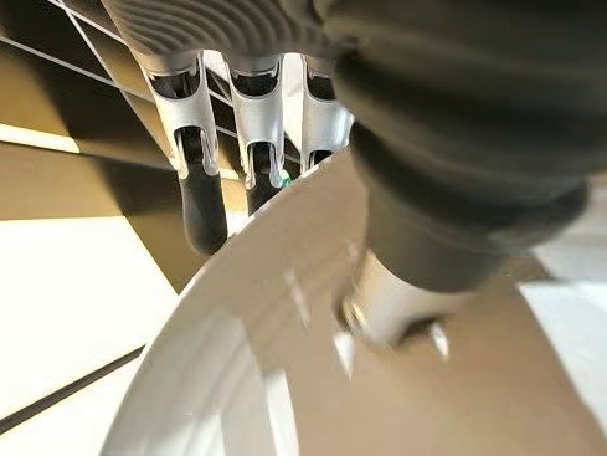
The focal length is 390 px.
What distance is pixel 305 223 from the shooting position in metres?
0.102

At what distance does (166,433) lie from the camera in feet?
0.294

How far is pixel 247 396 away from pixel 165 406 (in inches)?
0.90

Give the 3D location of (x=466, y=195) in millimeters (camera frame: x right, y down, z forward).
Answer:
(26, -5, 64)

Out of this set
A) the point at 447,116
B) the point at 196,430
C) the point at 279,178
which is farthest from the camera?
the point at 279,178

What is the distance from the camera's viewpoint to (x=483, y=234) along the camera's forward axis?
6.4 cm

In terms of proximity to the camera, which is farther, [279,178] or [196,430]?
[279,178]

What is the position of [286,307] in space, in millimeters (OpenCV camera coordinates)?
(-5, 23, 108)

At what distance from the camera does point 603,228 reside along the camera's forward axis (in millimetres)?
106

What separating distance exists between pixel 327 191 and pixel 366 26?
0.048 m

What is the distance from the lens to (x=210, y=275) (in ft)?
0.315

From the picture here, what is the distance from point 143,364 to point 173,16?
74mm

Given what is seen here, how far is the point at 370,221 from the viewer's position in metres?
0.080

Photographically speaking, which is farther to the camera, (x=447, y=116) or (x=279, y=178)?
(x=279, y=178)

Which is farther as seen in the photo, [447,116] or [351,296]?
[351,296]

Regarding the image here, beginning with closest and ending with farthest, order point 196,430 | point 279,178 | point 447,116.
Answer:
point 447,116
point 196,430
point 279,178

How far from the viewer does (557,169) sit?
5.6 cm

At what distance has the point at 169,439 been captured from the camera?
9.0 cm

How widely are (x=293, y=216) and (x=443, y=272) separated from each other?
41 millimetres

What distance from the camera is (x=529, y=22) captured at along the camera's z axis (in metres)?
0.047

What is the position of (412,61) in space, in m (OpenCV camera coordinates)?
(0.015, -0.022, 0.055)

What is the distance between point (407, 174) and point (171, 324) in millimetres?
63

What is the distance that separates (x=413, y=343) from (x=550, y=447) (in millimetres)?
42
